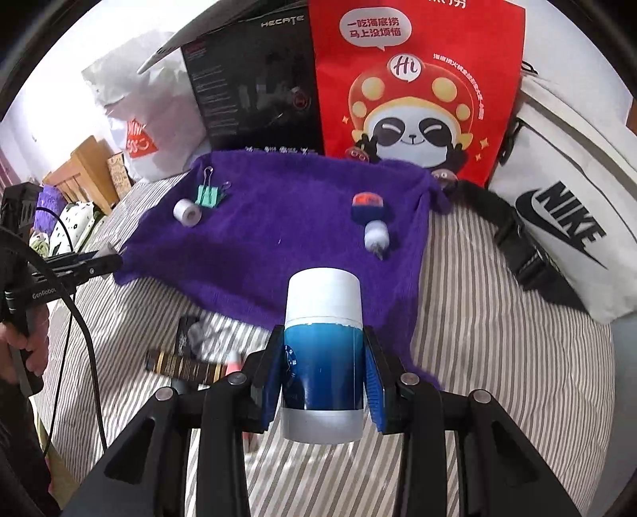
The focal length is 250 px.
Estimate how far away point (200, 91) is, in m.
0.270
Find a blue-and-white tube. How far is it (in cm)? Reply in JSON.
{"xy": [323, 374], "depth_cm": 8.8}
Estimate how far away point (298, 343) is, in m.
0.095
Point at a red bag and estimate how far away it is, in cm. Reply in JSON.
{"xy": [419, 81], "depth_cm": 18.9}
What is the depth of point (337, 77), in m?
0.216
